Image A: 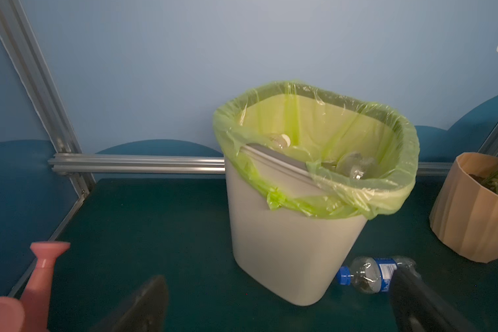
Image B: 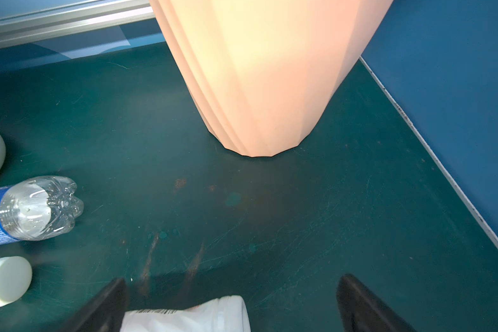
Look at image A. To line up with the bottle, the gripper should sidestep right.
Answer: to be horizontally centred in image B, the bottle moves right.
